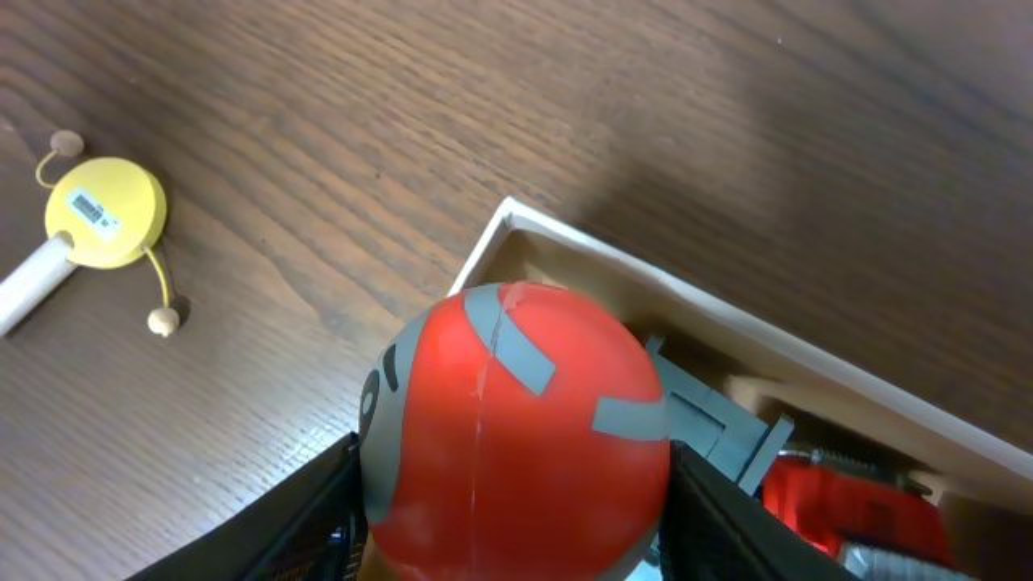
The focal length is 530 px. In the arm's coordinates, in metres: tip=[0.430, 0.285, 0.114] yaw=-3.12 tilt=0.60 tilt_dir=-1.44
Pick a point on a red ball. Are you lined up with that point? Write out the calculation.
Red ball: at (514, 454)
Going straight down, the gripper lands at: (510, 480)
Error right in the image ≈ 0.002 m
Error up in the image ≈ 0.007 m
Image right, in the arm's axes = (cos(yaw), sin(yaw)) = (cos(-3.12), sin(-3.12)) = (-1.000, -0.022)
Image up, in the arm's axes = (-sin(yaw), cos(yaw)) = (0.022, -1.000)
Move = error right · image right + error up · image up = 0.002 · (-1.000, -0.022) + 0.007 · (0.022, -1.000) = (-0.002, -0.007) m
Goal = tip + move = (0.430, 0.285) + (-0.002, -0.007) = (0.428, 0.278) m
Length of the move = √((-0.002)² + (-0.007)²) = 0.007 m
Lined up (within 0.02 m)? 0.007 < 0.02, so yes
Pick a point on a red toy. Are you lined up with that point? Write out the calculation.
Red toy: at (836, 507)
Going straight down, the gripper lands at: (510, 480)
Error right in the image ≈ 0.093 m
Error up in the image ≈ -0.021 m
Image right, in the arm's axes = (cos(yaw), sin(yaw)) = (cos(-3.12), sin(-3.12)) = (-1.000, -0.022)
Image up, in the arm's axes = (-sin(yaw), cos(yaw)) = (0.022, -1.000)
Move = error right · image right + error up · image up = 0.093 · (-1.000, -0.022) + (-0.021) · (0.022, -1.000) = (-0.093, 0.019) m
Goal = tip + move = (0.430, 0.285) + (-0.093, 0.019) = (0.337, 0.304) m
Length of the move = √((-0.093)² + 0.019²) = 0.095 m
Lined up (within 0.02 m)? 0.095 ≥ 0.02, so no
